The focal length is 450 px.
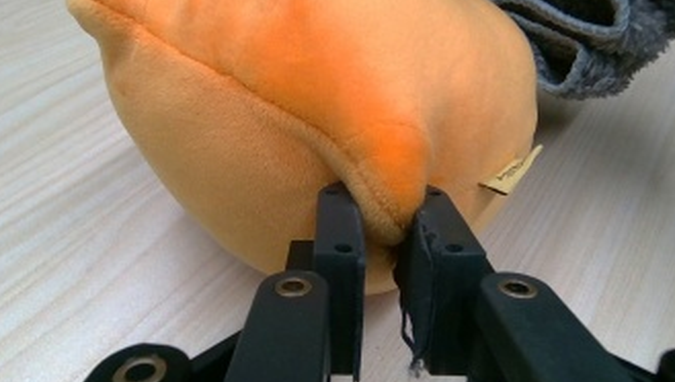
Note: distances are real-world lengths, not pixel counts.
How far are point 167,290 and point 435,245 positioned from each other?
0.113m

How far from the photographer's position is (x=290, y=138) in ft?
0.312

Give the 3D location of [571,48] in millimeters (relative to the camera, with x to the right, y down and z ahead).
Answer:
(92, -56, 174)

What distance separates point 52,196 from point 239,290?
3.48 inches

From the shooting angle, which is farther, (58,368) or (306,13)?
(58,368)

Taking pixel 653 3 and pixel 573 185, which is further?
pixel 573 185

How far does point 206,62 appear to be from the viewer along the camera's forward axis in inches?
3.75

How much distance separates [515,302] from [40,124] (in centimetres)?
21.9

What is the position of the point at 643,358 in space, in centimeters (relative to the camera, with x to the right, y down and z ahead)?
(10.8, 5.9, 15.4)

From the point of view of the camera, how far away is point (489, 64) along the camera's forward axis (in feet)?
0.379

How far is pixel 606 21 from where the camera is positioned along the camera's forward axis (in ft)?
0.556

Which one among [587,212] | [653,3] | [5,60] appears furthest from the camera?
[5,60]

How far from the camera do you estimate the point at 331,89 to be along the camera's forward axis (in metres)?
0.089

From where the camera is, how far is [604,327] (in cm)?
16.1

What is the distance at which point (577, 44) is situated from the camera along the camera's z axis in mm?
172

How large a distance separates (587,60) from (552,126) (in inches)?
2.67

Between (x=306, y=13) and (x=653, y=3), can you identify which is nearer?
(x=306, y=13)

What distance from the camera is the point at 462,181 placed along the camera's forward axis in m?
0.117

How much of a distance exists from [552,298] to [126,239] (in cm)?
15.2

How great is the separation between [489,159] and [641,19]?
99 mm

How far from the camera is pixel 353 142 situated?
9.0 centimetres

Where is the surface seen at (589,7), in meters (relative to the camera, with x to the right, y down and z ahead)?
(0.097, -0.071, 0.171)

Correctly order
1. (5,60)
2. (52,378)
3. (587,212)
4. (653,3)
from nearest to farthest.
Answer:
1. (52,378)
2. (653,3)
3. (587,212)
4. (5,60)
